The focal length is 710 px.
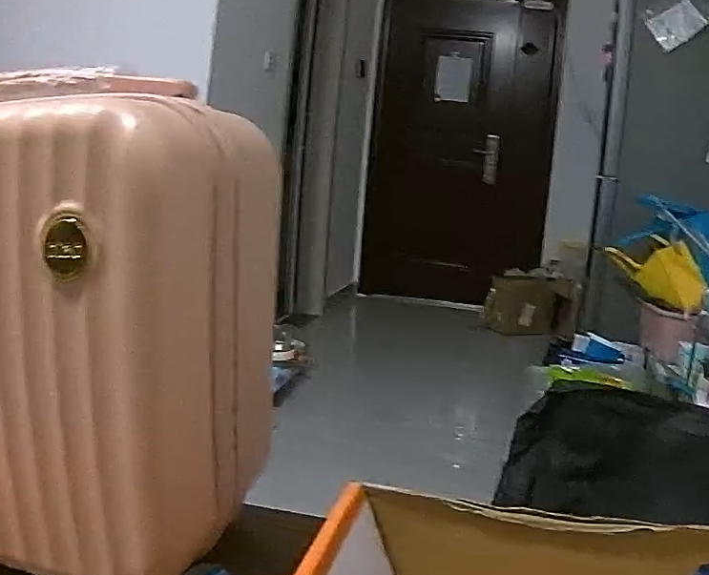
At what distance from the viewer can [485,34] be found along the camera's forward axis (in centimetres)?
436.8

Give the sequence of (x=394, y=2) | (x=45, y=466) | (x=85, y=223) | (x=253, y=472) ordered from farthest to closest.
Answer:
(x=394, y=2) → (x=253, y=472) → (x=45, y=466) → (x=85, y=223)

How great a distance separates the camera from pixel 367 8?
431.8cm

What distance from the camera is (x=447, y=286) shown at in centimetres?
470.2

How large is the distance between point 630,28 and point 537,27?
1867 millimetres

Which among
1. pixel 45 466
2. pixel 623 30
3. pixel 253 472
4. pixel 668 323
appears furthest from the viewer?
pixel 623 30

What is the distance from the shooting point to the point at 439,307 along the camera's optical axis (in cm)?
451.7

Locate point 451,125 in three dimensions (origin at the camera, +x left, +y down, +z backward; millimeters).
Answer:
(-603, -1058, -4521)

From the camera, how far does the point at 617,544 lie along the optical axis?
291 millimetres

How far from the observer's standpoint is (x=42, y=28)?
262.3 cm

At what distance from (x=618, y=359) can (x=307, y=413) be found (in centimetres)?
119.5

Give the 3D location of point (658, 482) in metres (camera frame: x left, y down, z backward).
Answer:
(-0.446, 0.283, -0.955)

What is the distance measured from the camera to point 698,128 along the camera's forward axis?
2520mm

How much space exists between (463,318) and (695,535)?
3996 millimetres

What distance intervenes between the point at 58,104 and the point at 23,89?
0.368 feet

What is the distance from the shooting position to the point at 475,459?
90.86 inches

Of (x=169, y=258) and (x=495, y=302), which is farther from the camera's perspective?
(x=495, y=302)

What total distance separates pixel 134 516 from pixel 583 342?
2.541 m

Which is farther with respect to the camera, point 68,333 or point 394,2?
point 394,2

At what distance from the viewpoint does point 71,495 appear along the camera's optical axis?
0.965ft

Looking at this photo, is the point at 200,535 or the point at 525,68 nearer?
the point at 200,535

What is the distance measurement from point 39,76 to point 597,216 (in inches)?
102.60

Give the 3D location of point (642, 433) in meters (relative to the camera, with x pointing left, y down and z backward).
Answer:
(-0.432, 0.214, -0.997)
